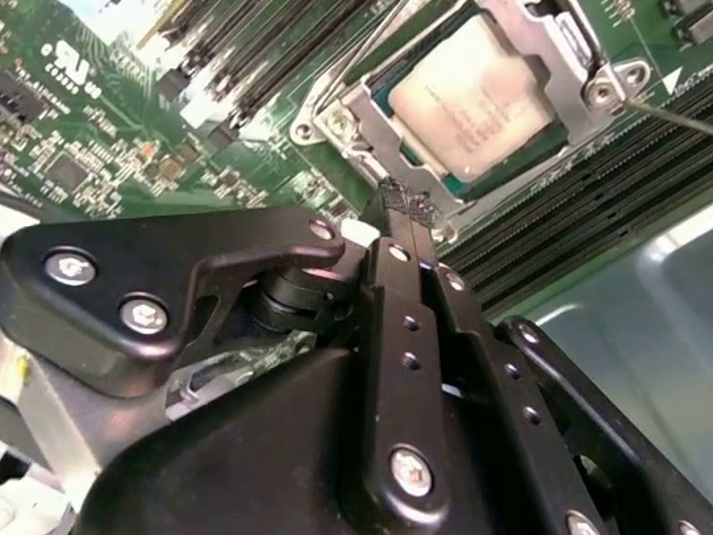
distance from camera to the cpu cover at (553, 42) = 0.155 m.
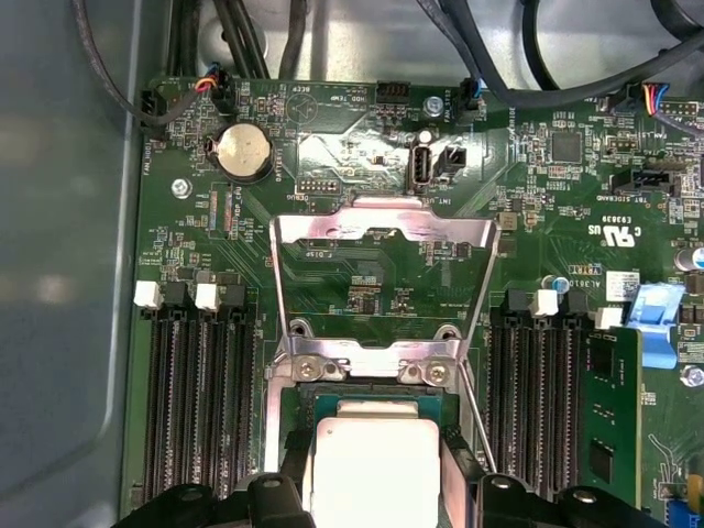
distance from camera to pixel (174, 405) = 0.159 m.
